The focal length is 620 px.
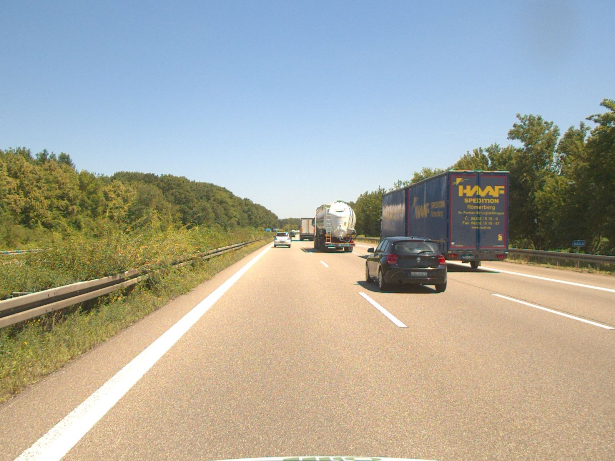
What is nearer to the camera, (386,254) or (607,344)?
(607,344)

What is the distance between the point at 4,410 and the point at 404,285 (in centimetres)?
1129

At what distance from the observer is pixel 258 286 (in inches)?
697

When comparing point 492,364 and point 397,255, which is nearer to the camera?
point 492,364

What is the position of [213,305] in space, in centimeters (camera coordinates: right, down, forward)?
(-196, 148, 1290)

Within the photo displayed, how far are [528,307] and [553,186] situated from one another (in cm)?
2914

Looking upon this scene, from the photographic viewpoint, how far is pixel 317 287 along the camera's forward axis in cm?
1731

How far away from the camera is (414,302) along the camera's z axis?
45.6 feet

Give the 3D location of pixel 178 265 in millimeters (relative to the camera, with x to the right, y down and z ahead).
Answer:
(-3727, 967, 17940)

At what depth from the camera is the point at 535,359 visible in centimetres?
776

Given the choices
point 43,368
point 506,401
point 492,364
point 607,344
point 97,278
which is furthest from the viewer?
point 97,278

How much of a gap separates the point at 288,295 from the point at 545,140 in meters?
36.2

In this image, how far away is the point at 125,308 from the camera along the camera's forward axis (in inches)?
435

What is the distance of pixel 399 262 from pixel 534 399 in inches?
369

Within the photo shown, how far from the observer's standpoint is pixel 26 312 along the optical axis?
740 centimetres

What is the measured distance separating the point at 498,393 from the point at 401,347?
235 centimetres

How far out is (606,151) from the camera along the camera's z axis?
3230cm

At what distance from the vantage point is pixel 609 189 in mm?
33652

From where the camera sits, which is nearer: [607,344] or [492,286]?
[607,344]

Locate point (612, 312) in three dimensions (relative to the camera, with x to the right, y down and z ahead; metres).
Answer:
(6.07, 1.56, 12.43)

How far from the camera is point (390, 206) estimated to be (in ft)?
127

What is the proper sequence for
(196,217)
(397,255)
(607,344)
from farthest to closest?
(196,217) → (397,255) → (607,344)

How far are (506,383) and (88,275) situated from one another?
6938mm
